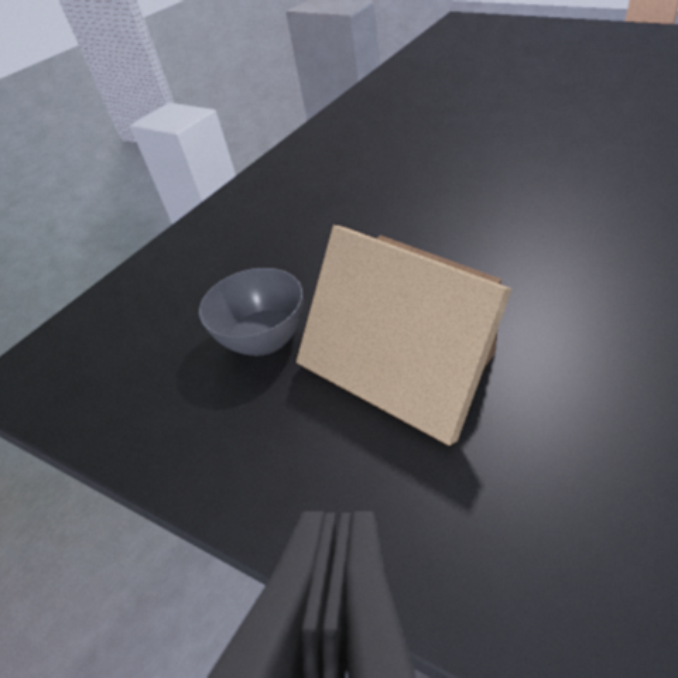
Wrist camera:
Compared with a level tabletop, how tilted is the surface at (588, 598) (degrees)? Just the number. 0
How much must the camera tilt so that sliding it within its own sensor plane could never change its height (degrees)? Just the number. 46
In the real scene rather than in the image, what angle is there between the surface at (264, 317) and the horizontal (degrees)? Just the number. 2
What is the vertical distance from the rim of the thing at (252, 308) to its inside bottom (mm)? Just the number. 41
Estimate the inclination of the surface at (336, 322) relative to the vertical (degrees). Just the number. 37
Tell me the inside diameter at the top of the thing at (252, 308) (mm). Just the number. 94
